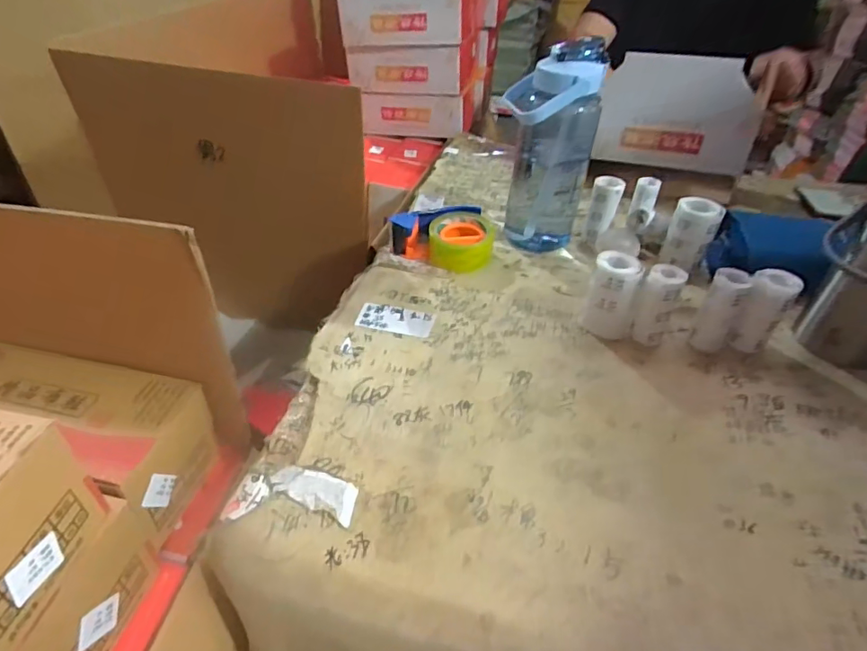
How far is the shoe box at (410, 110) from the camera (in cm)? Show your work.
Endpoints: (362, 117), (474, 111)
Real size ≈ 30.7 cm
Apparent size = sqrt((474 - 362)^2 + (117 - 111)^2) = 112 px
Focal length ≈ 520 px
Distance = focal length * real size / apparent size = 520 * 30.7 / 112 = 142.5 cm
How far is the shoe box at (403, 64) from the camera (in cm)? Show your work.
Endpoints: (348, 74), (474, 65)
Real size ≈ 33.6 cm
Apparent size = sqrt((474 - 348)^2 + (74 - 65)^2) = 126 px
Distance = focal length * real size / apparent size = 520 * 33.6 / 126 = 138.7 cm
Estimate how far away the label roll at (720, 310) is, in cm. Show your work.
Endpoints: (737, 269), (701, 352)
Real size ≈ 11.1 cm
Apparent size = sqrt((737 - 701)^2 + (352 - 269)^2) = 90 px
Distance = focal length * real size / apparent size = 520 * 11.1 / 90 = 64.1 cm
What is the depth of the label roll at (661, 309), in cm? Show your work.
Endpoints: (671, 264), (642, 344)
Real size ≈ 10.5 cm
Apparent size = sqrt((671 - 642)^2 + (344 - 264)^2) = 85 px
Distance = focal length * real size / apparent size = 520 * 10.5 / 85 = 64.2 cm
